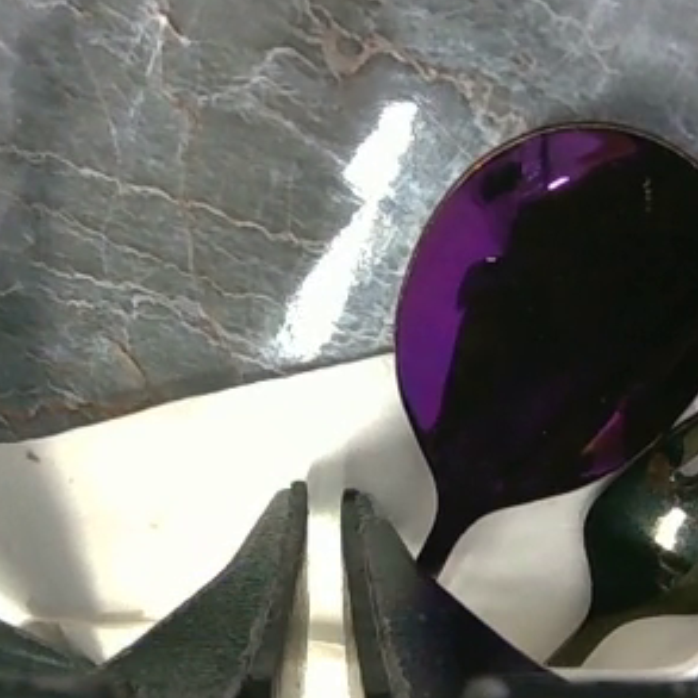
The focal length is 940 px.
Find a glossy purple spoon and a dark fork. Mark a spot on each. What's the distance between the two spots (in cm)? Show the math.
Glossy purple spoon: pixel (575, 275), depth: about 11.8 cm
Dark fork: pixel (677, 546), depth: about 12.5 cm
Gap across the image: about 3.9 cm
Depth gap = 12.5 - 11.8 = 0.7 cm
Straight-line distance = sqrt(gap across the image^2 + depth gap^2) = sqrt(3.9^2 + 0.7^2) = 4.0 cm
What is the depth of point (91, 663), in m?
0.082
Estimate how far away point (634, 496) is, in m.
0.126
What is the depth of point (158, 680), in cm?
7.7
